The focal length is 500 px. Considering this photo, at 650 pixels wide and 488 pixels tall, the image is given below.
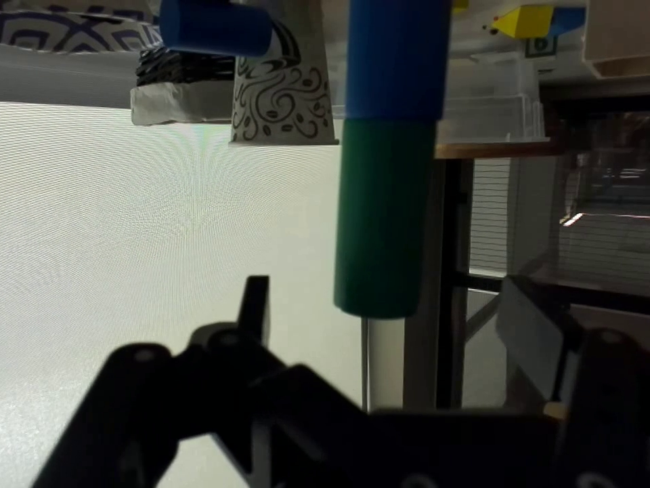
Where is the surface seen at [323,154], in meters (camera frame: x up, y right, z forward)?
(0.189, -0.005, 1.058)

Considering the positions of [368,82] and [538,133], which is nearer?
[368,82]

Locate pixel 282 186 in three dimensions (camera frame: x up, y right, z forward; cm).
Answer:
(11.2, -8.5, 96.9)

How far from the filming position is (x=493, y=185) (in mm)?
1414

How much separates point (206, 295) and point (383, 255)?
743 mm

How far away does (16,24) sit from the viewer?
0.355m

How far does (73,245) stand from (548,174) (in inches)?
46.82

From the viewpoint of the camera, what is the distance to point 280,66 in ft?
1.148

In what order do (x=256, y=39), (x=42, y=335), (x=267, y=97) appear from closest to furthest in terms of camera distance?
(x=256, y=39)
(x=267, y=97)
(x=42, y=335)

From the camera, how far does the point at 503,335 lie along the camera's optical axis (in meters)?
0.165

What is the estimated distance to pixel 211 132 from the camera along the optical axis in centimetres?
81.2

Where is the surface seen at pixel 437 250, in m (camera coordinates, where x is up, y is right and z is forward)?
(-0.018, 0.315, 1.422)

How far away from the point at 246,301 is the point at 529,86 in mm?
598

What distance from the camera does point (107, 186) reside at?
0.680 meters

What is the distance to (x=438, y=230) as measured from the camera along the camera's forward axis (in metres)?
1.427

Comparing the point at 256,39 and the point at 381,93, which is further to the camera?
the point at 256,39

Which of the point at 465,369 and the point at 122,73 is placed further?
the point at 465,369

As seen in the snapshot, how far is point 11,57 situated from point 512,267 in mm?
1271

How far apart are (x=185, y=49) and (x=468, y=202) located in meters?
1.257

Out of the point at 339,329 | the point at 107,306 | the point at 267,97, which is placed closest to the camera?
the point at 267,97

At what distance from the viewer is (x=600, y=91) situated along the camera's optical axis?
1.201m

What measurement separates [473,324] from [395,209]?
152.9 centimetres

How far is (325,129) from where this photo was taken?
0.370 m
